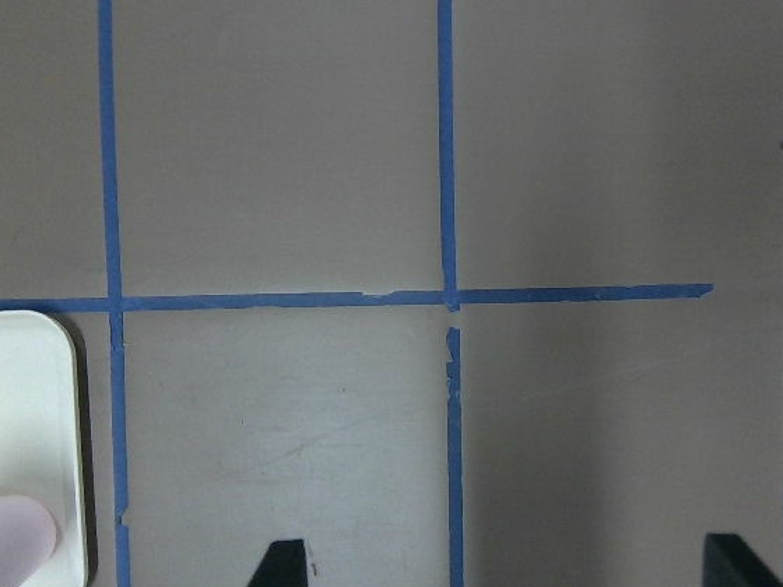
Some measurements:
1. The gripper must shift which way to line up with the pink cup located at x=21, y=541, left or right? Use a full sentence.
The side of the gripper that the pink cup located at x=21, y=541 is on is the left.
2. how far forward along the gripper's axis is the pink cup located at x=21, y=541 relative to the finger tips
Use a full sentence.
Moving straight along its axis, the tool tip reaches the level of the pink cup located at x=21, y=541 after 0.250 meters.
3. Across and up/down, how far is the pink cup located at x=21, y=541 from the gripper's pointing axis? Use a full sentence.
The in-plane displacement from the gripper axis to the pink cup located at x=21, y=541 amounts to 0.297 meters left and 0.119 meters down.
